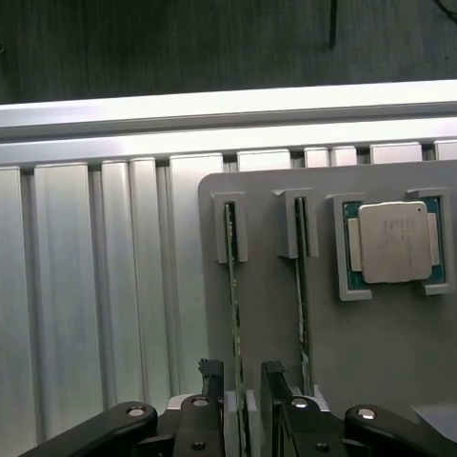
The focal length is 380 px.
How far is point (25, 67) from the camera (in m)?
1.058
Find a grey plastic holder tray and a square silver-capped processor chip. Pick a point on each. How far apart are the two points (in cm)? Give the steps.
Grey plastic holder tray: at (397, 349), depth ≈ 21.3 cm
Square silver-capped processor chip: at (394, 232), depth ≈ 20.1 cm
Gap across the image ≈ 6.8 cm
Depth gap = 21.3 - 20.1 = 1.2 cm
Total distance = √(gap across the image² + depth gap²) = √(6.8² + 1.2²) = 6.9 cm
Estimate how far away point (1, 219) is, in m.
0.216
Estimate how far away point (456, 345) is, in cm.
21.5
